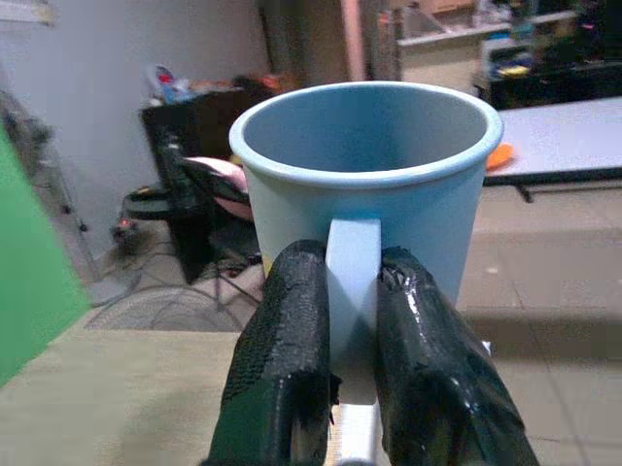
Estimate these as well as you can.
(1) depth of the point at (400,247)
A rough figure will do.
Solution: 10 cm
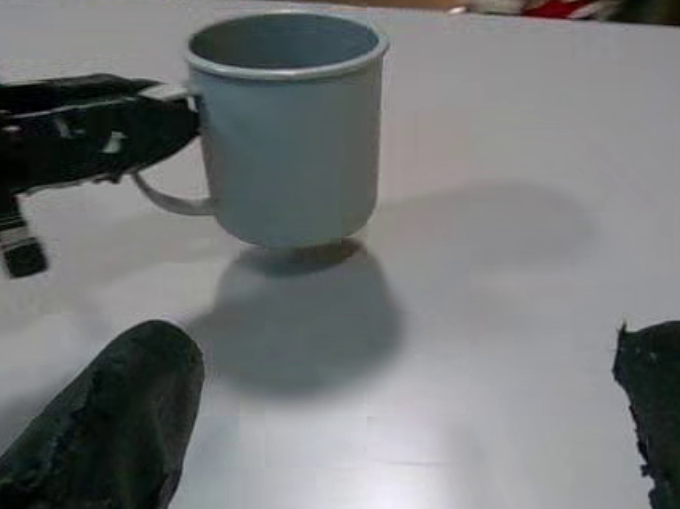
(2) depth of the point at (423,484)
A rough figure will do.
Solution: 22 cm
